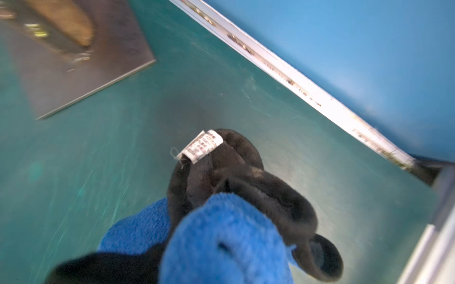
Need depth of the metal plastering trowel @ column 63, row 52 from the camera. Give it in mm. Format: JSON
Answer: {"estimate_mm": 179}
